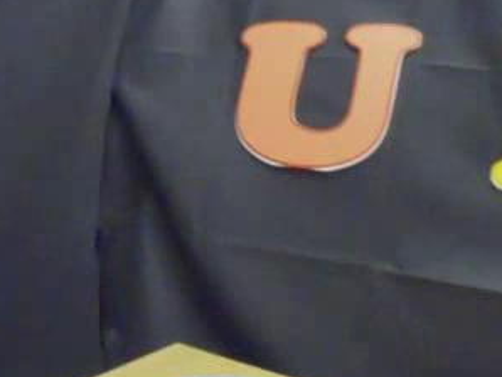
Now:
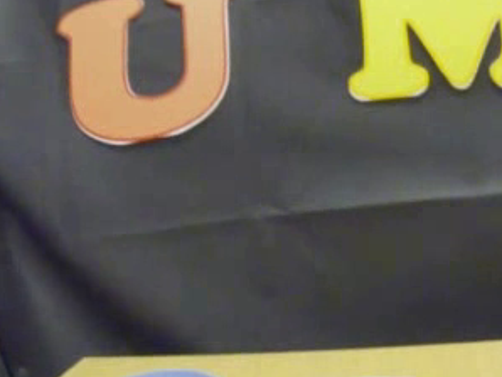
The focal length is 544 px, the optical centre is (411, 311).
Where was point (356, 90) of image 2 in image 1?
[497, 177]
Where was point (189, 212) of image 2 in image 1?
[316, 248]
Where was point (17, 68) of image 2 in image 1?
[195, 61]
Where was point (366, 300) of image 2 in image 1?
[448, 370]
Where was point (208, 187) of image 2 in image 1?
[340, 230]
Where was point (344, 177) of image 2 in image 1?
[467, 255]
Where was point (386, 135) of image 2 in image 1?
out of view
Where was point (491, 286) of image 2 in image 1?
out of view
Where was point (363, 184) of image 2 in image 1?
[481, 266]
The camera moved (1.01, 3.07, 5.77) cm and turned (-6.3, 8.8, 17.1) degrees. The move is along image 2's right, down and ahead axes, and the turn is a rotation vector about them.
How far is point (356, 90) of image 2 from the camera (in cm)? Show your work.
In image 1: (497, 177)
Lens distortion: too large to triangulate
Estimated depth ≈ 72.1 cm
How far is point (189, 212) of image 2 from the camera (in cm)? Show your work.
In image 1: (316, 248)
Lens distortion: too large to triangulate
Estimated depth ≈ 76.1 cm
